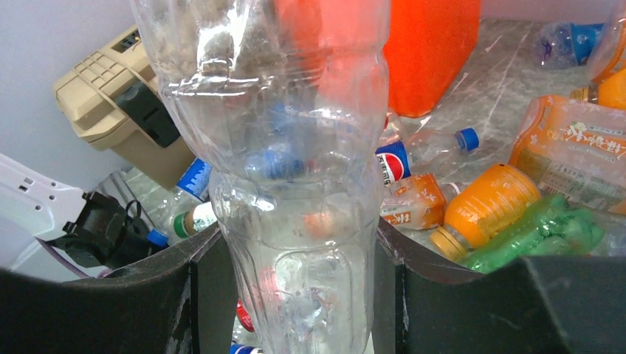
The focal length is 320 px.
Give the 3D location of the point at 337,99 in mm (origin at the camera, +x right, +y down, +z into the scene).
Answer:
(5, -22, 90)

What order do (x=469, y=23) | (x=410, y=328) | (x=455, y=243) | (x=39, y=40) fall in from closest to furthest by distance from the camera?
(x=410, y=328) < (x=455, y=243) < (x=469, y=23) < (x=39, y=40)

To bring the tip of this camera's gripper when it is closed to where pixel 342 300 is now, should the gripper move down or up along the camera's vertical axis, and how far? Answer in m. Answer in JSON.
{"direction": "down", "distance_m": 0.026}

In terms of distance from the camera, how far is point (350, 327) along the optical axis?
12.2 centimetres

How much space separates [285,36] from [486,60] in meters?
0.573

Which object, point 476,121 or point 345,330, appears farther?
point 476,121

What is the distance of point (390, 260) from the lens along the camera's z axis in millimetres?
88

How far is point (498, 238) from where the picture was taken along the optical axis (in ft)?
1.050

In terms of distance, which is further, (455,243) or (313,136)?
(455,243)

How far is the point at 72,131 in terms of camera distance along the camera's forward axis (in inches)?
25.54

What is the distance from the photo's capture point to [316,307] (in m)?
0.114

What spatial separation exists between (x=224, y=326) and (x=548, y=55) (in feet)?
1.882

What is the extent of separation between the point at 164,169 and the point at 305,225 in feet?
1.764

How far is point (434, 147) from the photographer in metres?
0.416

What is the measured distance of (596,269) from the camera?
33 millimetres

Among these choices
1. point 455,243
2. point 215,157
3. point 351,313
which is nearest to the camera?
point 215,157

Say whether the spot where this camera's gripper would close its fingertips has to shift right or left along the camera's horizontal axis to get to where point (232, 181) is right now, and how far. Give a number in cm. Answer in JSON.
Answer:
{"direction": "left", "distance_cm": 2.0}

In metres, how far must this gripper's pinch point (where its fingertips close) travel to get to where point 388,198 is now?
0.254

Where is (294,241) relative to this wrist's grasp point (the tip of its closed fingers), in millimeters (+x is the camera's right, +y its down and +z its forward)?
(-2, 2, -48)

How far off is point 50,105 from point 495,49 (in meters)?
0.828

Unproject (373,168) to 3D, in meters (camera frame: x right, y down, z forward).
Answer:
(0.018, -0.002, 0.108)

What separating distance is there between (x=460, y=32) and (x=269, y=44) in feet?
1.686

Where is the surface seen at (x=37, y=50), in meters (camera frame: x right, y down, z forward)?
(-0.500, -0.222, 0.563)

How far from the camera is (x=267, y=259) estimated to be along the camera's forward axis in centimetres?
10.6

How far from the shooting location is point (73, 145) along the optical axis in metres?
0.659

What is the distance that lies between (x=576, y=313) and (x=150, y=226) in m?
0.646
